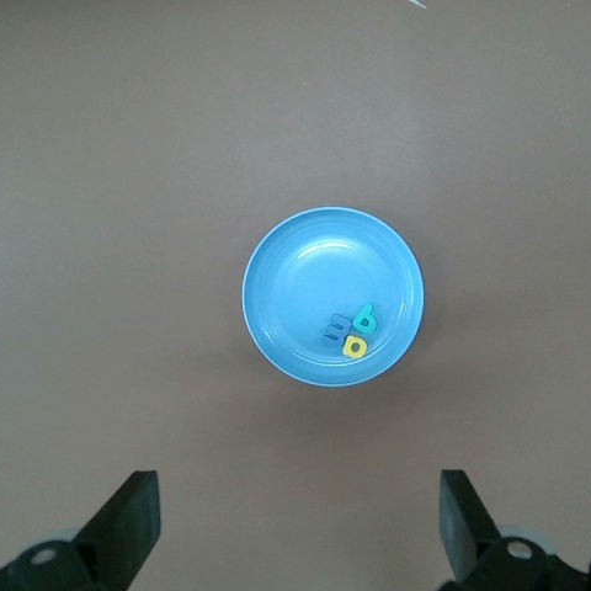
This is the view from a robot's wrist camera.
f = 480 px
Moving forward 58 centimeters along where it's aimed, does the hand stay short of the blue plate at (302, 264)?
no
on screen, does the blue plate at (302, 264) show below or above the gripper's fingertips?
above
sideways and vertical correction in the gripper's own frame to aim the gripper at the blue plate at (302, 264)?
left 2.3 centimeters and up 7.1 centimeters
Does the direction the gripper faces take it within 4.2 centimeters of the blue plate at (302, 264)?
no
